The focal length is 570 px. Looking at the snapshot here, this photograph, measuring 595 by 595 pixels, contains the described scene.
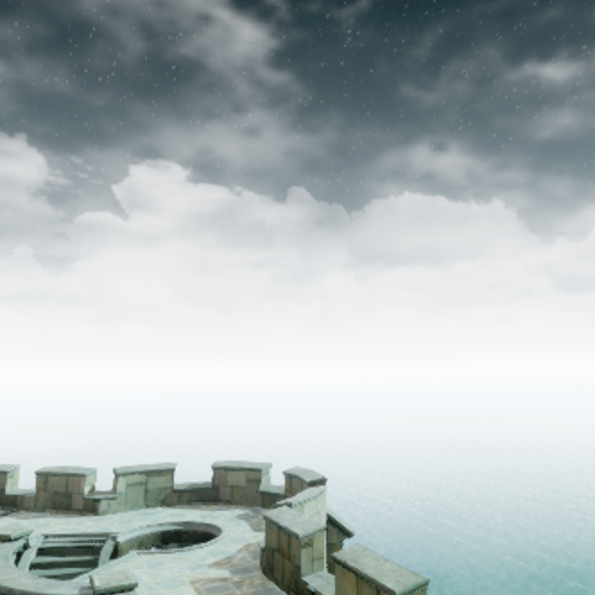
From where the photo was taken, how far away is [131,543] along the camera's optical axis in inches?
783

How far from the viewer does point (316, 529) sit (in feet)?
44.1

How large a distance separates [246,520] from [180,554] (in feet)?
12.9

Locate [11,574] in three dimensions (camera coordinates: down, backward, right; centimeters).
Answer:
(694, -1575, -703)

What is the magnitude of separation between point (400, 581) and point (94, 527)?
13.8 m

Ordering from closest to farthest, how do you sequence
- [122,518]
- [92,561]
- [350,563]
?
[350,563]
[92,561]
[122,518]

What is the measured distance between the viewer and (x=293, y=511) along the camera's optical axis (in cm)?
1503

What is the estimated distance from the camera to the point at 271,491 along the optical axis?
2231cm

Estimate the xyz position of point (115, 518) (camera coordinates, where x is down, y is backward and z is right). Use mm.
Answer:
(7852, -21739, -6258)

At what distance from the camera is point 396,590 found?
32.0 feet

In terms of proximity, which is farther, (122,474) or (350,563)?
(122,474)

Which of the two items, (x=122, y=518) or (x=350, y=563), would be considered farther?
(x=122, y=518)

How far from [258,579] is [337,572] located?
13.2 feet

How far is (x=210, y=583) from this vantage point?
1484 cm

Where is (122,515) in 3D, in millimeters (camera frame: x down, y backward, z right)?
(7915, -22238, -6152)

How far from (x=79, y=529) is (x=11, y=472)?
5.42 m

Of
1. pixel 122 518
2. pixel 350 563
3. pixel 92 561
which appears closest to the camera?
pixel 350 563

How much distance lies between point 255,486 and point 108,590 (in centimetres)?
939

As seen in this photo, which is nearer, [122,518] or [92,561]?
[92,561]

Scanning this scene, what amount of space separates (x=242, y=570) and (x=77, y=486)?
9.64 m

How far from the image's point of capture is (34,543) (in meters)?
19.3

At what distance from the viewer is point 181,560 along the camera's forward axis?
16748 millimetres

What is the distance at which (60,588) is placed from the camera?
14.6 m
